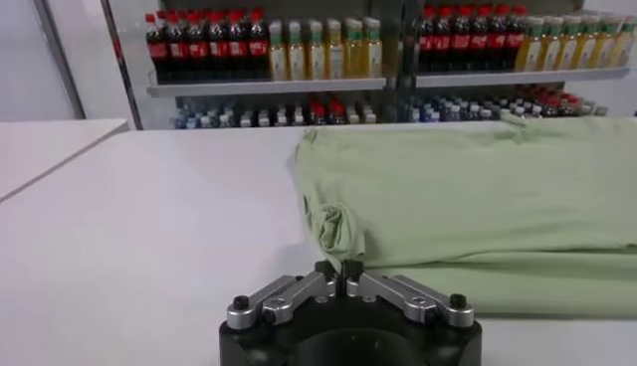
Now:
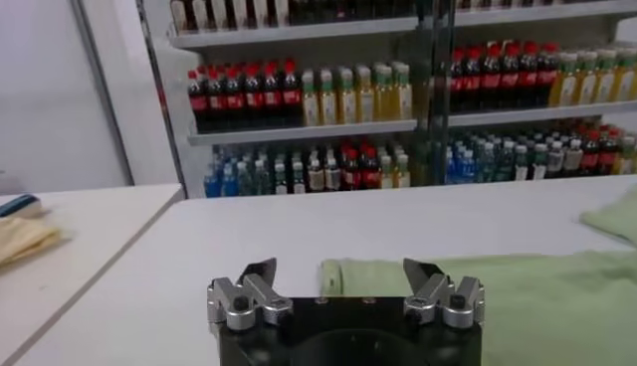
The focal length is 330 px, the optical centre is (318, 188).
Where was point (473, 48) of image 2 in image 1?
[444, 6]
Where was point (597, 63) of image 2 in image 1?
[562, 29]
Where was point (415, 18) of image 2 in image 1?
out of view
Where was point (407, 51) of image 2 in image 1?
[380, 8]
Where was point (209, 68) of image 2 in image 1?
[170, 13]
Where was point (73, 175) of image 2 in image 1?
[22, 130]
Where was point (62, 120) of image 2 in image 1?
[5, 67]
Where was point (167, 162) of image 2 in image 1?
[129, 119]
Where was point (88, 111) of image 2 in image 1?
[36, 59]
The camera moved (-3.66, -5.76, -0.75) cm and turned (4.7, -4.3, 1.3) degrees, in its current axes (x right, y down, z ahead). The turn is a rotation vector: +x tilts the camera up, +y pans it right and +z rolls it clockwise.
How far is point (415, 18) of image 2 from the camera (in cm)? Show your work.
Match in image 1: out of view, so can't triangulate
Depth: about 114.2 cm
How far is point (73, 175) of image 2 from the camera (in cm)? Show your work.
Match in image 1: (22, 130)
Lens distortion: small
Corrected for the turn = (22, 130) rotated by (-4.7, 4.3, -1.3) degrees = (66, 166)
Disparity in y = 166 - 175 = -9 px, too small to triangulate
Depth: about 199.8 cm
